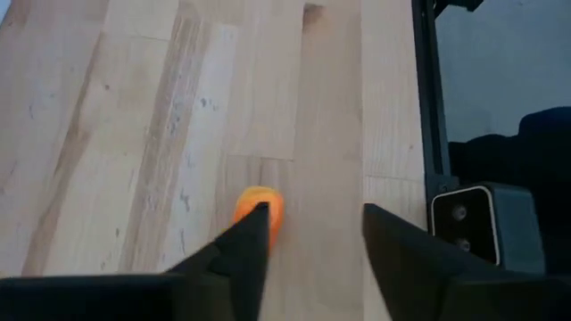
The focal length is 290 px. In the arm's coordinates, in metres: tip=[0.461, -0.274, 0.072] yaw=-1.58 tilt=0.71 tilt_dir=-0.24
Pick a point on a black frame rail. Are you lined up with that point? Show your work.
Black frame rail: at (428, 106)
Going straight down, the gripper lands at: (284, 231)
Error right in the picture ≈ 0.106 m
Error up in the picture ≈ 0.090 m
Picture right, in the arm's axes = (cos(yaw), sin(yaw)) = (cos(-1.58), sin(-1.58)) = (-0.009, -1.000)
Picture up, in the arm's axes = (-sin(yaw), cos(yaw)) = (1.000, -0.009)
Move = error right × picture right + error up × picture up = 0.106 × (-0.009, -1.000) + 0.090 × (1.000, -0.009) = (0.089, -0.107) m
Target = tip + move = (0.461, -0.274) + (0.089, -0.107) = (0.550, -0.381) m
Length of the move = √(0.089² + (-0.107)²) = 0.139 m
Lined up (within 0.02 m)? 0.139 ≥ 0.02, so no
